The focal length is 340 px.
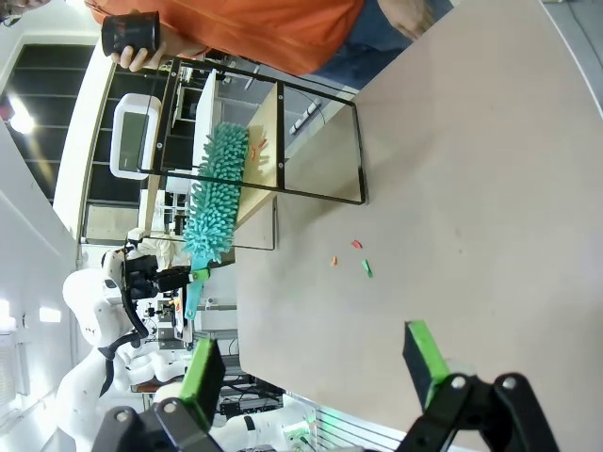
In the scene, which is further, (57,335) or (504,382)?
(57,335)

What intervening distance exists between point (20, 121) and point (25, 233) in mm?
2289

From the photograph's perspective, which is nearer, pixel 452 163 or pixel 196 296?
pixel 452 163

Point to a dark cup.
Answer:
(133, 32)

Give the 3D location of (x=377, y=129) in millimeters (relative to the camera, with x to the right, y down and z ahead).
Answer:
(128, -175, 544)

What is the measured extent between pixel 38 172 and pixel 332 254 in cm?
605.7

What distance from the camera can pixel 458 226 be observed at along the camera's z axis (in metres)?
0.39

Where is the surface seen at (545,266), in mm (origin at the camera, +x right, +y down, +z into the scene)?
(250, 35, 283)

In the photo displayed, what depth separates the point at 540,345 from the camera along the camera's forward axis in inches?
10.92

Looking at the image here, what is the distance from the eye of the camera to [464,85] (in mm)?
380

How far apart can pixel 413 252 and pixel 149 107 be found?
44.4cm

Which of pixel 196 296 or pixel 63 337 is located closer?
pixel 196 296

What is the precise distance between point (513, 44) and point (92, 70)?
23.467 ft

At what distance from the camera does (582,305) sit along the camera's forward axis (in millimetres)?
240

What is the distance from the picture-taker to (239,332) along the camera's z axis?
1.20 metres

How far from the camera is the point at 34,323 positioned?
112.69 inches

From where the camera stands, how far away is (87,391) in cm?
62.5

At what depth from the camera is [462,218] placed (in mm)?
389
